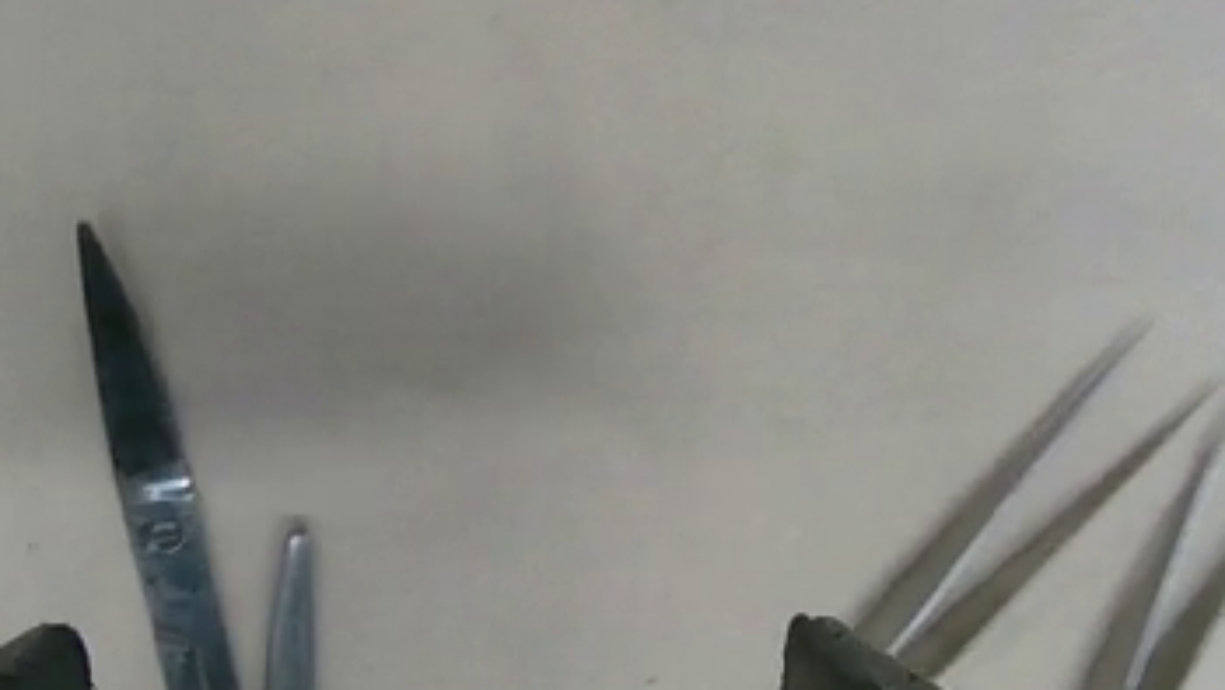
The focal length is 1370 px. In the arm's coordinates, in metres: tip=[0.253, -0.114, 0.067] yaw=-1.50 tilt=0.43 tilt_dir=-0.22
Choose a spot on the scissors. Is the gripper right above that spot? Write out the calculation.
Scissors: pixel (292, 674)
Where the gripper would land: (403, 438)
Gap right in the picture ≈ -0.018 m
Gap up in the picture ≈ -0.039 m
Picture right, in the arm's axes = (cos(yaw), sin(yaw)) = (cos(-1.50), sin(-1.50)) = (0.071, -0.997)
Picture up, in the arm's axes = (-sin(yaw), cos(yaw)) = (0.997, 0.071)
Move = gap right * picture right + gap up * picture up = -0.018 * (0.071, -0.997) + (-0.039) * (0.997, 0.071) = (-0.040, 0.015) m
Target = tip + move = (0.253, -0.114) + (-0.040, 0.015) = (0.213, -0.099) m
Distance to move = sqrt((-0.040)^2 + 0.015^2) = 0.043 m
Lined up (within 0.02 m)? 0.043 >= 0.02, so no
